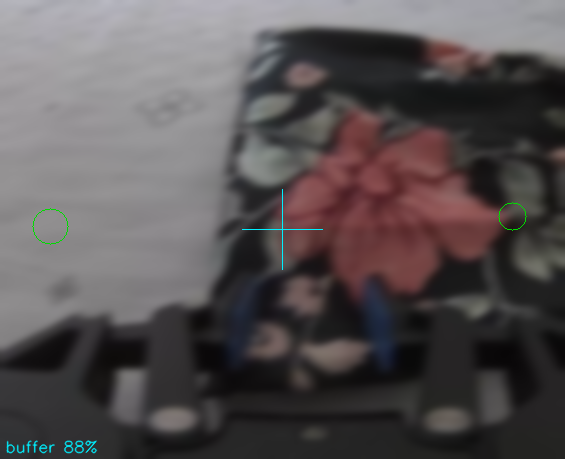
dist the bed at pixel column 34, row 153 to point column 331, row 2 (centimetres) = 41.0
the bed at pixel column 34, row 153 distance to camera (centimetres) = 24.8
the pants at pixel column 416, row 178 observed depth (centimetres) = 20.7
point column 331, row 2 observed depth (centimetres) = 51.6
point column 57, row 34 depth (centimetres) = 40.6
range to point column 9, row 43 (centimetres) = 39.4
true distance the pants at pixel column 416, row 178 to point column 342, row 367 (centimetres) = 10.3
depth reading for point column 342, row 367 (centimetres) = 14.0
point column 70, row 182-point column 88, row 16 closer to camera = point column 70, row 182
